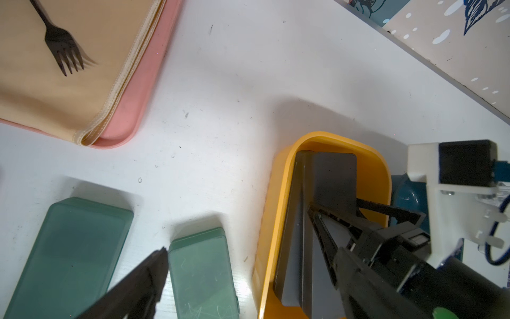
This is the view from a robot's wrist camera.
Q1. If the tan cloth located at column 68, row 105 must leave the photo by the nearest side, which way does it travel, left or right?
A1. left

Q2. Is it true that the part of the yellow tub located at column 374, row 178 is anywhere but the right half of the image?
A2. no

